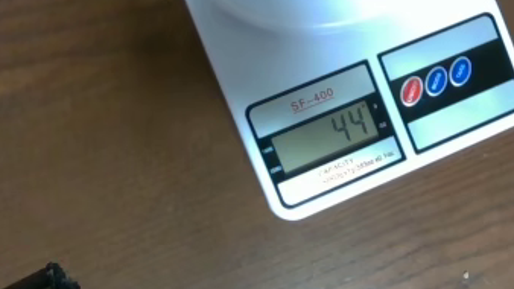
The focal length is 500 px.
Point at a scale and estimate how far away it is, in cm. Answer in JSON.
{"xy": [368, 70], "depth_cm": 25.4}
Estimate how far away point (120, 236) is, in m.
0.251
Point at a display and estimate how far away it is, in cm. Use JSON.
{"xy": [345, 128], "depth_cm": 25.1}
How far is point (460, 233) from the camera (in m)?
0.267
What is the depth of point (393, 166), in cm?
25.4
